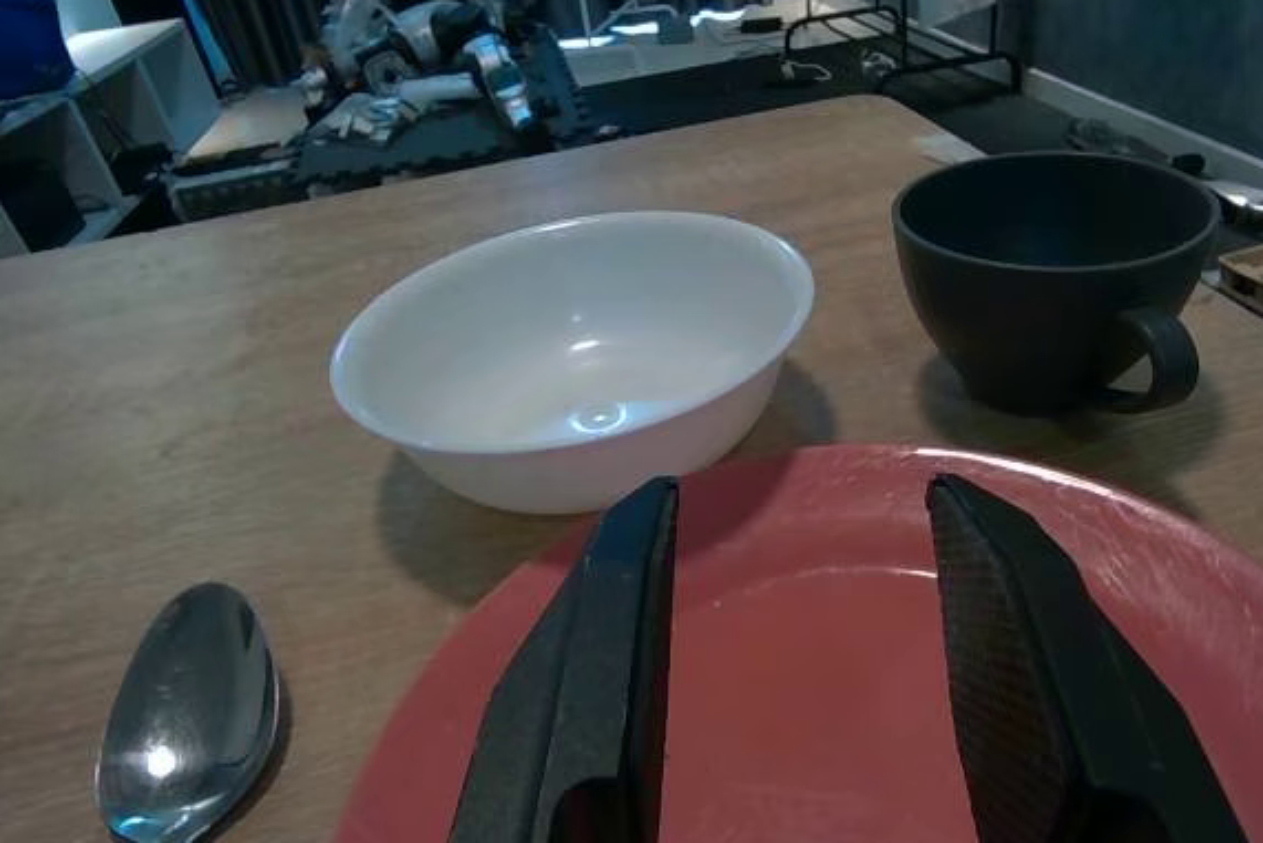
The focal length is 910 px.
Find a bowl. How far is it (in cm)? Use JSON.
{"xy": [573, 359], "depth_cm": 34.5}
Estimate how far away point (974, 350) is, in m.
0.285
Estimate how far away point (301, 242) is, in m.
0.526
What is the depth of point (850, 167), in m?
0.506
